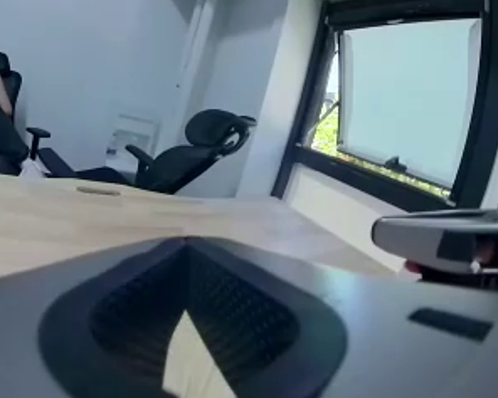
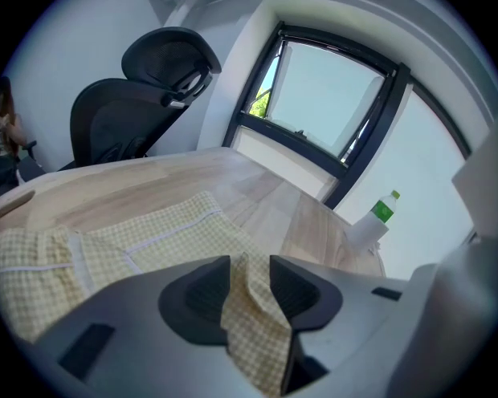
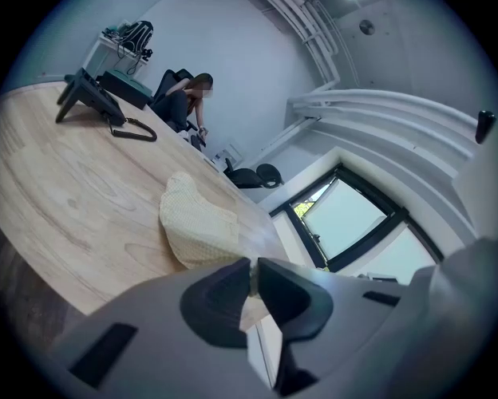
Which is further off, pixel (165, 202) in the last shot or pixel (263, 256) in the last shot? Pixel (263, 256) in the last shot.
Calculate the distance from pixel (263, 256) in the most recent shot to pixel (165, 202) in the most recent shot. Approx. 43cm.
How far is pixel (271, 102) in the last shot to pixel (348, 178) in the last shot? Approx. 156cm.
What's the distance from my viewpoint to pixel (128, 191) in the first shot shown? Approx. 65cm.
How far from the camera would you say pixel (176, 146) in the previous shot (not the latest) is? Approx. 81cm.
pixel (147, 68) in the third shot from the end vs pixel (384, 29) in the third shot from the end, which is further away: Pixel (147, 68) in the third shot from the end.
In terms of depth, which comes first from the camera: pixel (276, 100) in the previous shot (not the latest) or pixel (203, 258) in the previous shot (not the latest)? Pixel (203, 258) in the previous shot (not the latest).
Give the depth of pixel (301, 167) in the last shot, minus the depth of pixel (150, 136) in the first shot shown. -60cm.
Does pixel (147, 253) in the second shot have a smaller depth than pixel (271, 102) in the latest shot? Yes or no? Yes.
